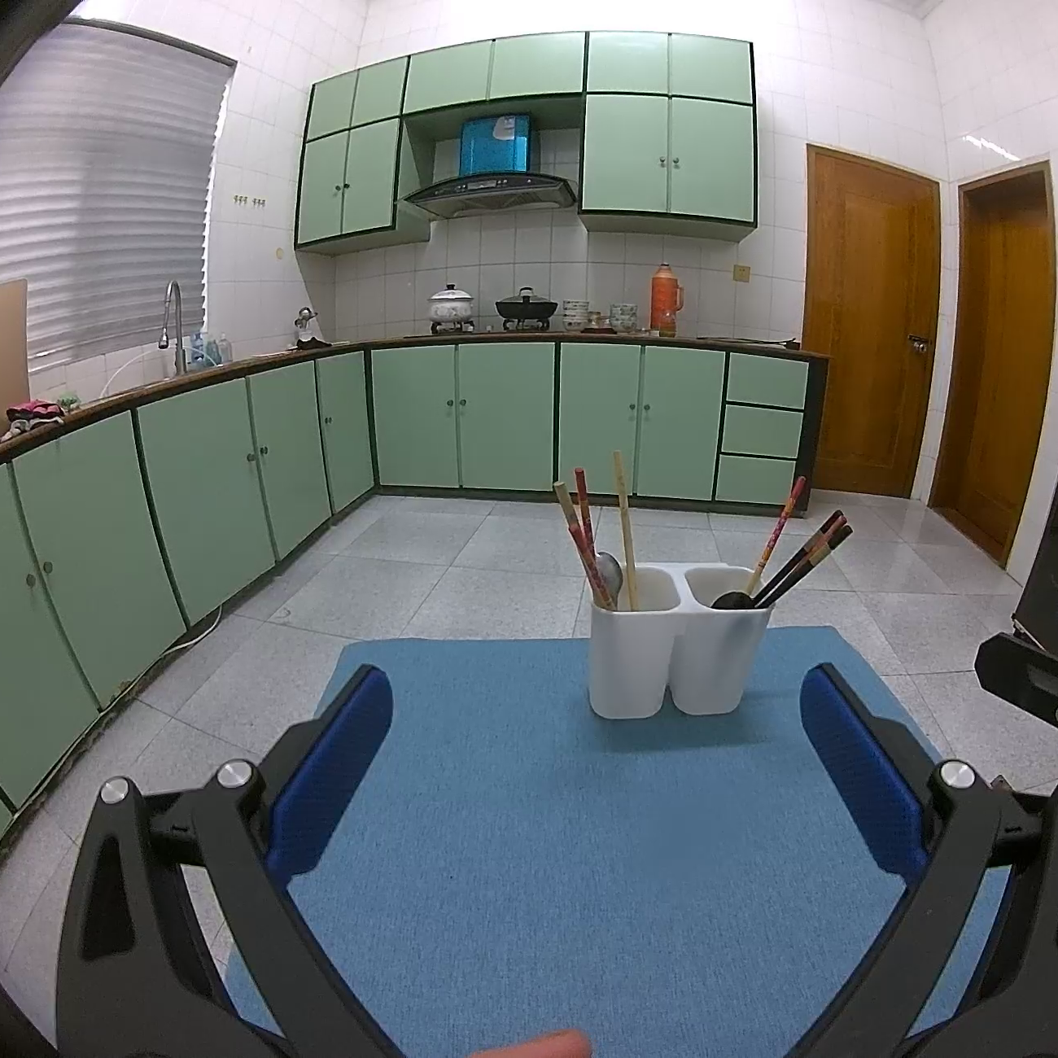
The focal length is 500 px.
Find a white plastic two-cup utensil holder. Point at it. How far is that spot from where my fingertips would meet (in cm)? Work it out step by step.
Where the fingertips would meet: at (596, 665), depth: about 13.1 cm
White plastic two-cup utensil holder: at (691, 648), depth: about 40.2 cm
Forward = object depth - fingertip depth = 40.2 - 13.1 = 27.1 cm
Right of the fingertips: about 7.8 cm
Down from the fingertips: about 5.9 cm
Total distance = sqrt(forward^2 + right^2 + down^2) = sqrt(27.1^2 + 7.8^2 + 5.9^2) = 28.8 cm
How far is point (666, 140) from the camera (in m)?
1.729
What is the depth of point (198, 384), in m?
1.111
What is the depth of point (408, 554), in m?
1.845
